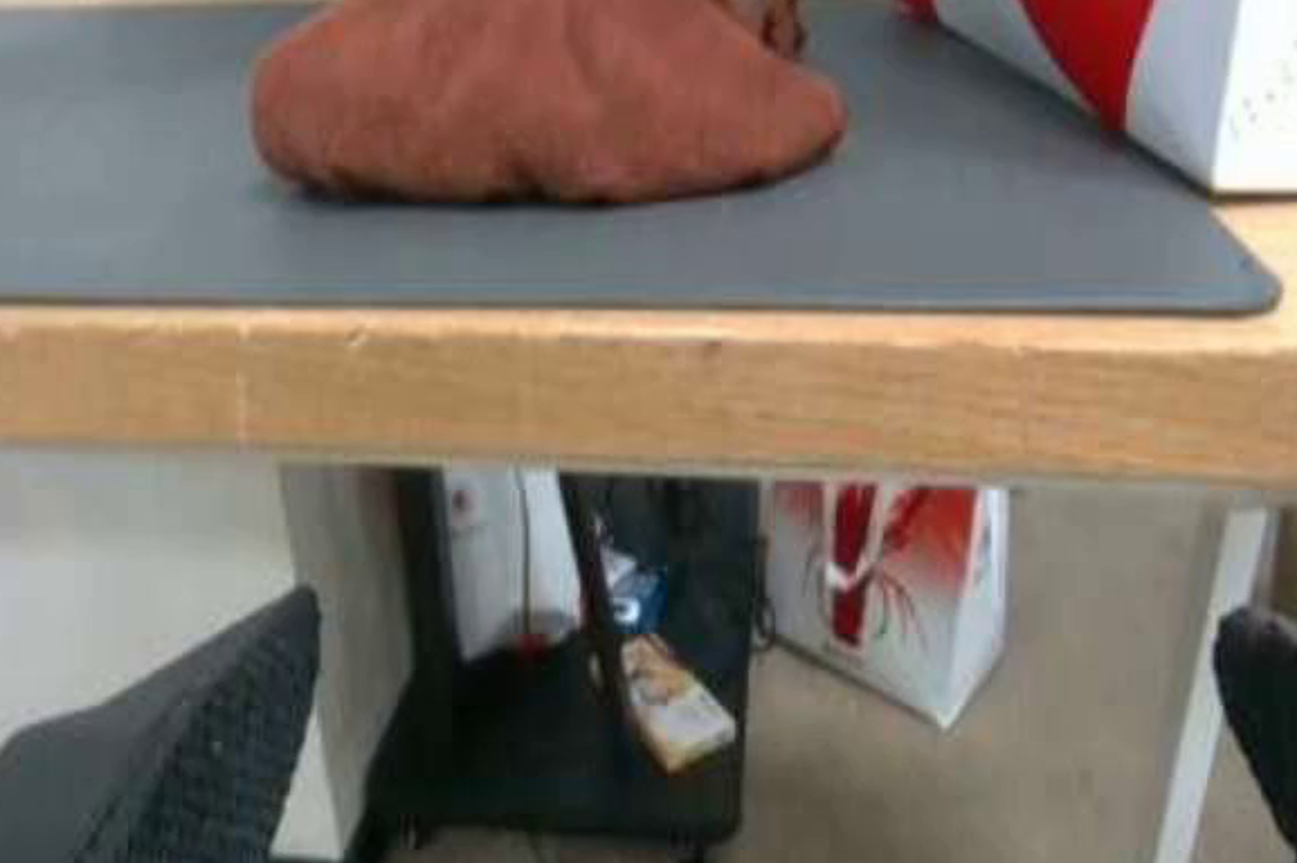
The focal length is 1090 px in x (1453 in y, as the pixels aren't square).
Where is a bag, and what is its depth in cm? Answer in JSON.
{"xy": [882, 565], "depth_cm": 134.9}
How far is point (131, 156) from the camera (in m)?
0.332
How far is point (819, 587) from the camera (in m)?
1.429
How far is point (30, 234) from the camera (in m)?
0.270
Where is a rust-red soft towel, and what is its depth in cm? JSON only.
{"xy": [513, 59], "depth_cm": 28.1}
